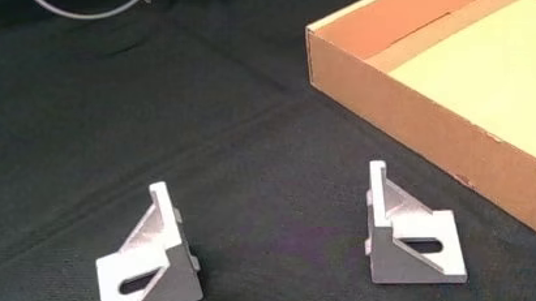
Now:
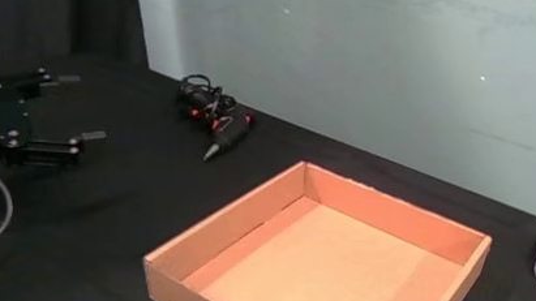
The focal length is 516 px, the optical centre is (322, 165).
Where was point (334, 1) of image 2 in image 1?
out of view
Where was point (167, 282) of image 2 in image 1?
[337, 57]
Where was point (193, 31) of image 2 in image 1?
out of view
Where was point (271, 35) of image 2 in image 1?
out of view
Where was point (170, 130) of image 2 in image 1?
out of view
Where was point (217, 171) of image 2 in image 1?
out of view
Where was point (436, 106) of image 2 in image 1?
out of view
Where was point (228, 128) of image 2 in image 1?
out of view
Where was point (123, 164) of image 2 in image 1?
out of view
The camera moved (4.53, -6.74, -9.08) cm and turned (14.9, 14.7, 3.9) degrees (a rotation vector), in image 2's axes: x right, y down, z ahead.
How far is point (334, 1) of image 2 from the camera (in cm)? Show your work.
Match in image 1: out of view, so can't triangulate
Depth by eye: about 90.9 cm
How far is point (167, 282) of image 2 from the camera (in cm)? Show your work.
Match in image 1: (337, 57)
Lens distortion: small
Without the rotation = (337, 57) rotated by (-14.9, -14.7, -3.9) degrees = (200, 196)
Parallax in y = 196 - 282 = -86 px
Pixels from centre = 196 - 165 = 31 px
Depth = (focal length * move down - pixels from centre * move ahead) / parallax = (516 * (-6.74) - 31 * (-9.08)) / (-86) = (-3477.84 - (-281.48)) / (-86) = -3196.36 / (-86) = 37.2 cm
